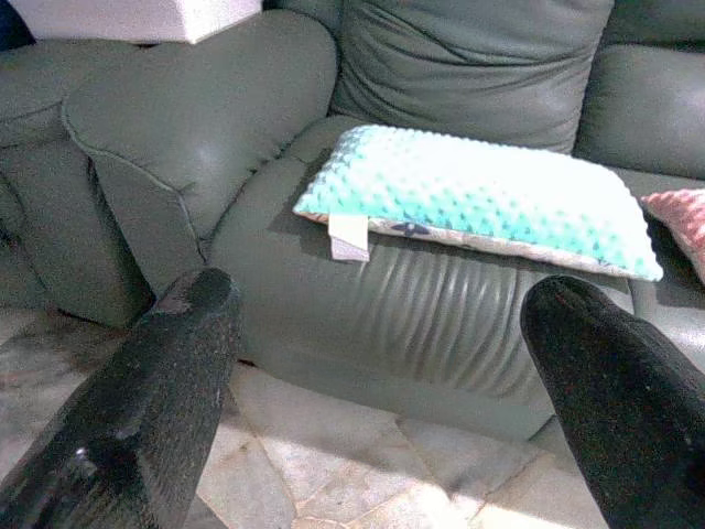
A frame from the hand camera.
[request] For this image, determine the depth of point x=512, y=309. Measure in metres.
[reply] About 0.527 metres.
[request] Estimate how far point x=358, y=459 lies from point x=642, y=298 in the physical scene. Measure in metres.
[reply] About 0.536 metres.
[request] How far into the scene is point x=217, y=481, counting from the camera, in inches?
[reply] About 30.0 inches.
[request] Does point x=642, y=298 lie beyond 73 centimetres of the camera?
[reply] No.
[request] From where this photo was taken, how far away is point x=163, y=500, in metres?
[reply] About 0.065 metres.
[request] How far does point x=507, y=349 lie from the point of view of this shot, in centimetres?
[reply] About 53.2 centimetres.
